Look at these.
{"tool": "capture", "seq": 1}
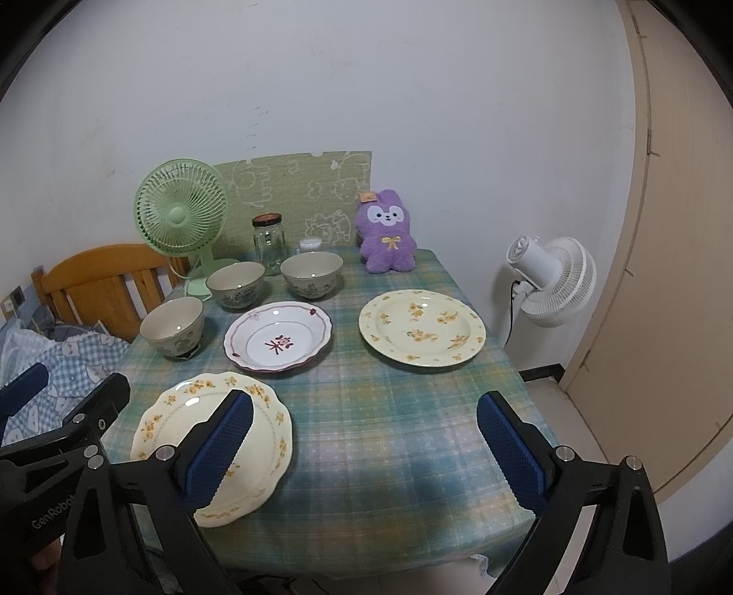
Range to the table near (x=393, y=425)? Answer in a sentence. Measured from the camera, the table near (x=393, y=425) is 327 mm away.
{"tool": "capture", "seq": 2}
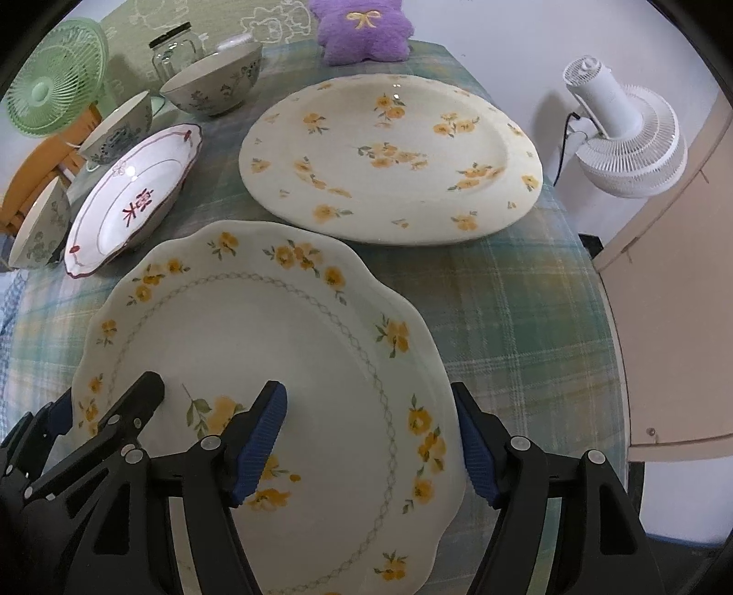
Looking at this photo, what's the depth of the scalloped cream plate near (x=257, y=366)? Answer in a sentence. The scalloped cream plate near (x=257, y=366) sits 126 mm from the camera.
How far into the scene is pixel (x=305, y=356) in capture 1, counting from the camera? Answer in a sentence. Measured from the camera, pixel (x=305, y=356) in capture 1 is 383 mm away.
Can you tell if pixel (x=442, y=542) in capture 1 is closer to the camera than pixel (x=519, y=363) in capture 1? yes
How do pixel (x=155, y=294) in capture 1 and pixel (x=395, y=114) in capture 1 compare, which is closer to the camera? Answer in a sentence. Weighing pixel (x=155, y=294) in capture 1 against pixel (x=395, y=114) in capture 1 for camera distance, the nearer is pixel (x=395, y=114) in capture 1.
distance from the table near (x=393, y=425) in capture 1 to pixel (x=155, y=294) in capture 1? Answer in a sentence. A string stretched from the table near (x=393, y=425) in capture 1 to pixel (x=155, y=294) in capture 1 would measure 869 mm.
